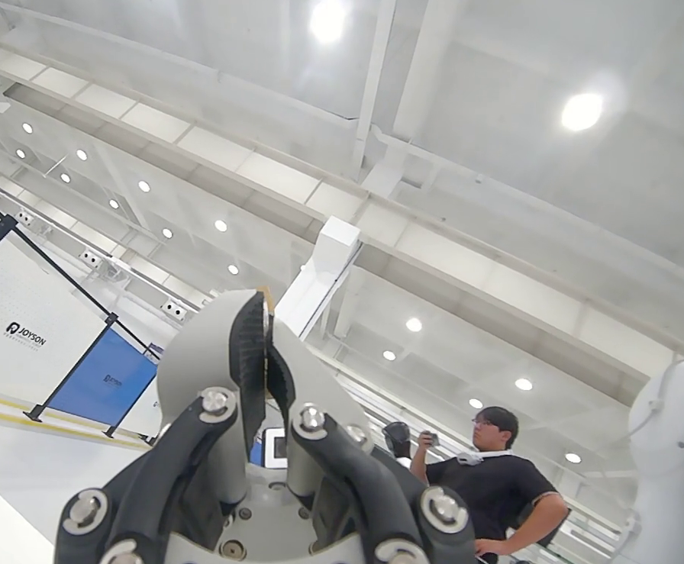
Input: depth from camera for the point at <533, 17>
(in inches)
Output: That's 210.4 inches.
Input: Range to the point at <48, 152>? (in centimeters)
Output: The point at <48, 152> sits about 905.2 centimeters away.
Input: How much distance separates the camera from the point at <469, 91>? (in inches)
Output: Roughly 257.1 inches from the viewpoint.
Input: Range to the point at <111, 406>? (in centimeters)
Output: Looks like 364.0 centimeters.
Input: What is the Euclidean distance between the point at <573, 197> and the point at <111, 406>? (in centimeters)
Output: approx 793.7 centimeters
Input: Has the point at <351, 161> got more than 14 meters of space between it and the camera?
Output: no
